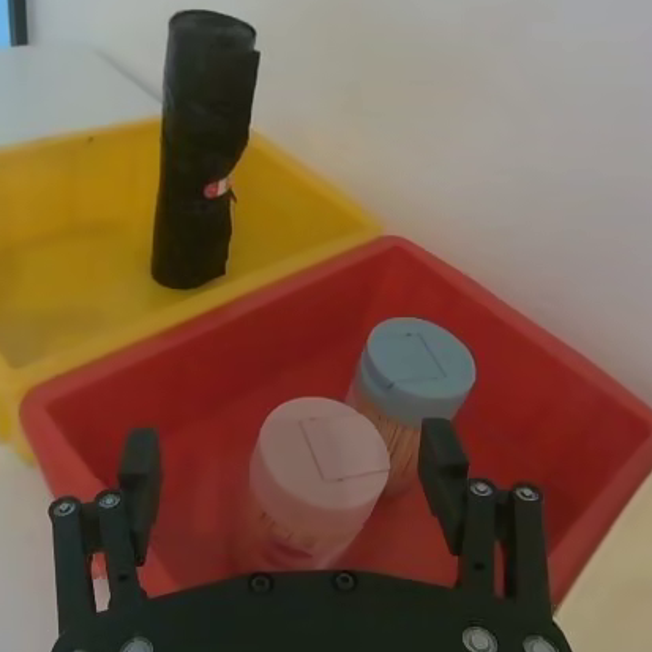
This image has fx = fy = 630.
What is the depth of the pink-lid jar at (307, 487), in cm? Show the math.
Real size ≈ 4.6 cm
Edge pixels: (249, 478), (375, 498)
Size in the image = √((375 - 249)² + (498 - 478)²) = 128 px
Depth = focal length × real size / size in the image = 630 × 4.6 / 128 = 22.6 cm
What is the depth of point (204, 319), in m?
0.291
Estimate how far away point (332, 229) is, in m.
0.397
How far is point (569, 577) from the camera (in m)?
0.216
